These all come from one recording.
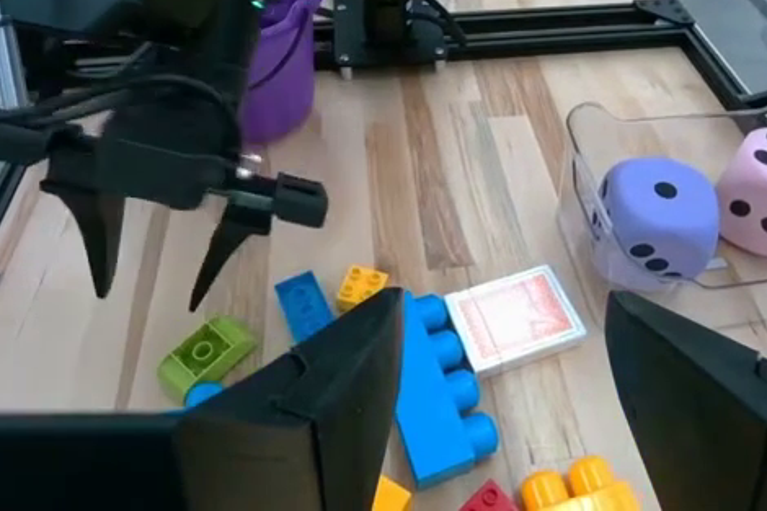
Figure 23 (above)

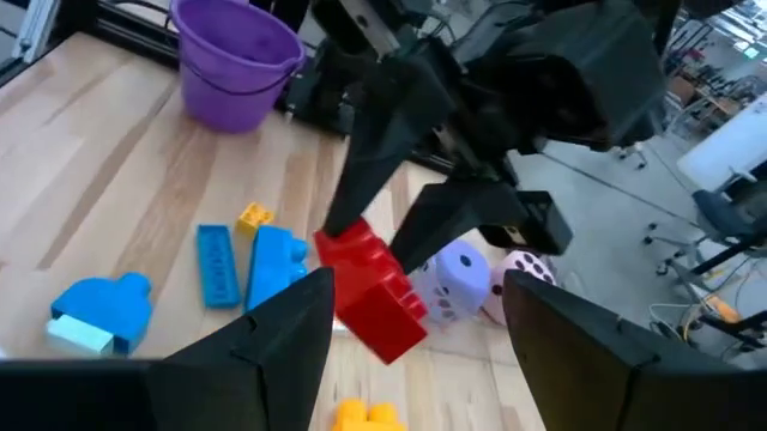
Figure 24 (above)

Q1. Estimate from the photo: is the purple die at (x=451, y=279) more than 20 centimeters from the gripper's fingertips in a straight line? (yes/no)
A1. Yes.

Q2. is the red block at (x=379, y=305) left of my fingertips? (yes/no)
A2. Yes.

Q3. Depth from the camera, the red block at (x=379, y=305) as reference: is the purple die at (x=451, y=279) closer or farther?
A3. Farther.

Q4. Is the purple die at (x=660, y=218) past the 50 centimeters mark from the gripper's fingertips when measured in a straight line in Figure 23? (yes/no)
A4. No.

